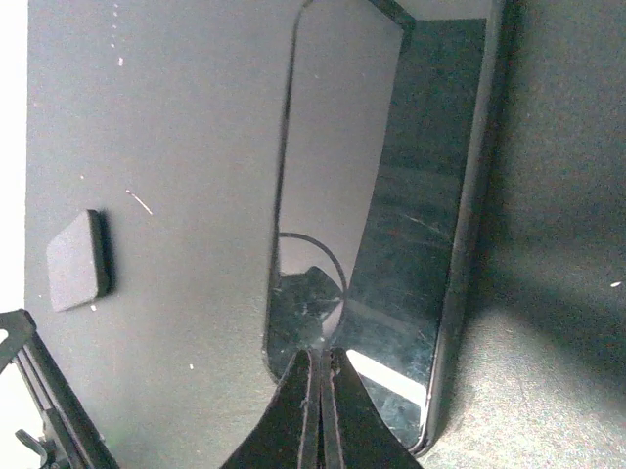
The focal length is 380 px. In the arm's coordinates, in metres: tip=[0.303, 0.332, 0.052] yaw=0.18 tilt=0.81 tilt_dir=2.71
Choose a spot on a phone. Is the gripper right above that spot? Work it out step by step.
Phone: pixel (381, 195)
Where the gripper would land: (389, 338)
Gap right in the picture ≈ -0.002 m
Gap up in the picture ≈ 0.045 m
Picture right, in the arm's axes = (cos(yaw), sin(yaw)) = (cos(0.18), sin(0.18)) = (0.984, 0.179)
Picture up, in the arm's axes = (-sin(yaw), cos(yaw)) = (-0.179, 0.984)
Move = gap right × picture right + gap up × picture up = -0.002 × (0.984, 0.179) + 0.045 × (-0.179, 0.984) = (-0.010, 0.044) m
Target = tip + move = (0.303, 0.332) + (-0.010, 0.044) = (0.293, 0.376) m
Length of the move = √((-0.010)² + 0.044²) = 0.045 m
Lined up (within 0.02 m)? 0.045 ≥ 0.02, so no
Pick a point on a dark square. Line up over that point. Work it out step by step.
Dark square: pixel (79, 258)
Where the gripper would land: (389, 338)
Gap right in the picture ≈ -0.291 m
Gap up in the picture ≈ 0.011 m
Picture right, in the arm's axes = (cos(yaw), sin(yaw)) = (cos(0.18), sin(0.18)) = (0.984, 0.179)
Picture up, in the arm's axes = (-sin(yaw), cos(yaw)) = (-0.179, 0.984)
Move = gap right × picture right + gap up × picture up = -0.291 × (0.984, 0.179) + 0.011 × (-0.179, 0.984) = (-0.288, -0.041) m
Target = tip + move = (0.303, 0.332) + (-0.288, -0.041) = (0.015, 0.291) m
Length of the move = √((-0.288)² + (-0.041)²) = 0.291 m
Lined up before moving (within 0.02 m)? 0.291 ≥ 0.02, so no
